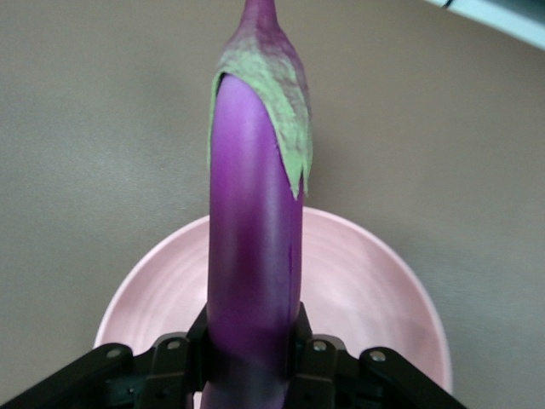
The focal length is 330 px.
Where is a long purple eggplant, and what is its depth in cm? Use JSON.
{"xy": [260, 129], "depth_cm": 10.2}
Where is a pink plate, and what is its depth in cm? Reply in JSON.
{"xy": [364, 297], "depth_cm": 20.8}
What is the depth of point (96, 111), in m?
0.211
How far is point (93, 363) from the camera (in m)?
0.104
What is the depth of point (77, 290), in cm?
20.5
